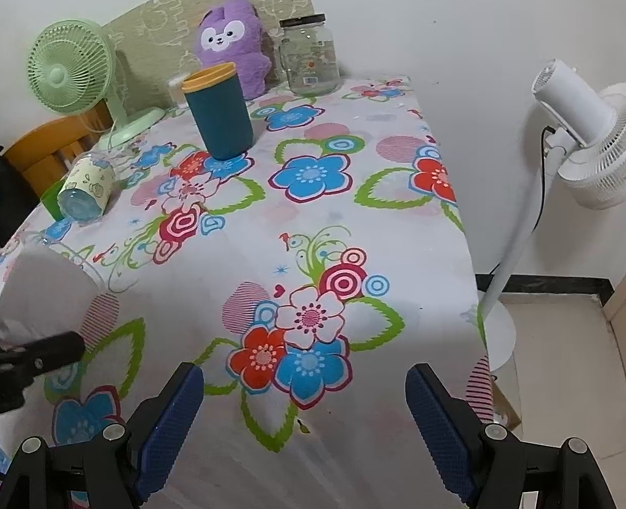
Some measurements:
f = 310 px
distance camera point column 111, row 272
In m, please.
approx. 0.248 meters
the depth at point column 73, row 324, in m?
approx. 0.152 meters
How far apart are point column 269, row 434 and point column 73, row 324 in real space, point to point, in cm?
approx. 13.9 centimeters
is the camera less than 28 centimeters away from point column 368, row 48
no
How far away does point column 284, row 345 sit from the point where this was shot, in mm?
approx. 172 millimeters
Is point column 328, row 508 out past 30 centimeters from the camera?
no
